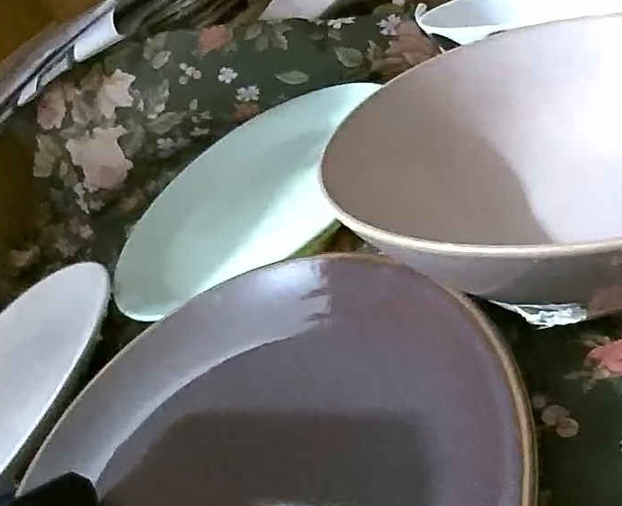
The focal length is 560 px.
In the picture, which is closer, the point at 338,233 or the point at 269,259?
the point at 338,233

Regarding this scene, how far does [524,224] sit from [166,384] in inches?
5.88

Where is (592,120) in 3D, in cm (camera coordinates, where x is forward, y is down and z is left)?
(19.5, -5.7, -10.5)

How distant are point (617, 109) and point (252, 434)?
7.05 inches

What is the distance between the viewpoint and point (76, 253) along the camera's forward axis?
436mm

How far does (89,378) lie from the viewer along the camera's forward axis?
10.26 inches

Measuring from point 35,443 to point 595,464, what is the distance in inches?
8.83

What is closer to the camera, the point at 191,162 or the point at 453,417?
the point at 453,417

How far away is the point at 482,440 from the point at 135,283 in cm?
23.7

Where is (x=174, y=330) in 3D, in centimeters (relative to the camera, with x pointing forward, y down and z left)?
(22.2, 2.9, 5.6)

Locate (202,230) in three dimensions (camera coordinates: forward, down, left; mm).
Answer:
(325, -15, 64)

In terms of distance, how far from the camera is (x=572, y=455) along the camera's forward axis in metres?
0.113

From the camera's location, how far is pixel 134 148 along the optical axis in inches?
15.27

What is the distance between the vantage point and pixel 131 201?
1.413 feet

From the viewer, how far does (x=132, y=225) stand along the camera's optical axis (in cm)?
39.5

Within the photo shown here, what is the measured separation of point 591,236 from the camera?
0.544ft

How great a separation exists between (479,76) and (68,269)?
28.2cm

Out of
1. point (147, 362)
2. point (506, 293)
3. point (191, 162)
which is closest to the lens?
point (506, 293)

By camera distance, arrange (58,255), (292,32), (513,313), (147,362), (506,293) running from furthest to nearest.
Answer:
(58,255) > (292,32) > (147,362) > (513,313) > (506,293)

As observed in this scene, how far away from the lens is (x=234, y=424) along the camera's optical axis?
7.24 inches

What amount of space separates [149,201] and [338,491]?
316mm

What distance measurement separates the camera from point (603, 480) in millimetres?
104

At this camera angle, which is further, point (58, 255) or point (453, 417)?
point (58, 255)
